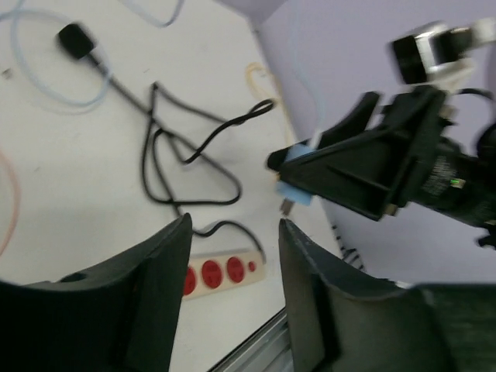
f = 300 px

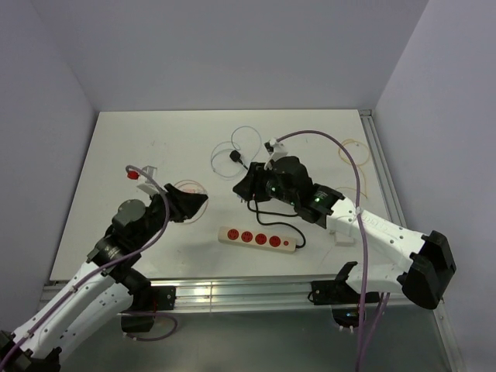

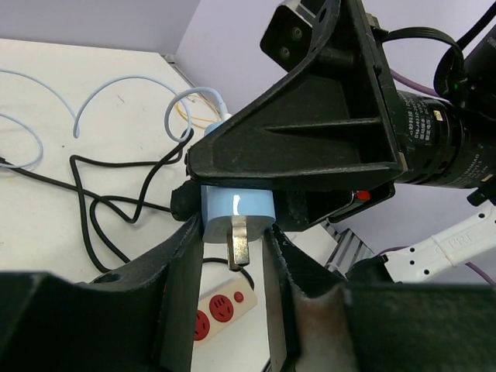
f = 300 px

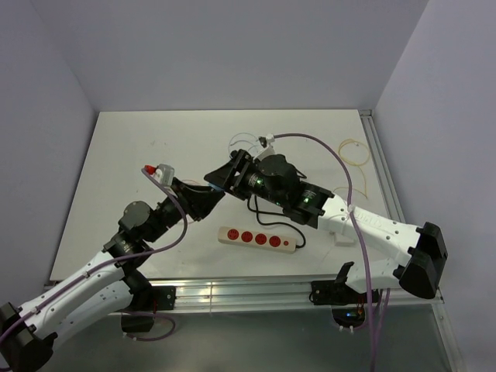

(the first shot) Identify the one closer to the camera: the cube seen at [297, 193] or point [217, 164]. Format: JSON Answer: {"result": "cube seen at [297, 193]"}
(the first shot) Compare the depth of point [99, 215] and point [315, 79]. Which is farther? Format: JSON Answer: {"result": "point [315, 79]"}
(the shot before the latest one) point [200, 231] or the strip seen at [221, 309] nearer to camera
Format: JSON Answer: {"result": "strip seen at [221, 309]"}
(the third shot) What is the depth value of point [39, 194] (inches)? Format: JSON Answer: {"result_in": 15.5}
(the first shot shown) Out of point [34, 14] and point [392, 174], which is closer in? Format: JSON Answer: {"result": "point [392, 174]"}
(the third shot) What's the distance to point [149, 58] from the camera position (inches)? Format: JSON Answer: {"result_in": 31.1}
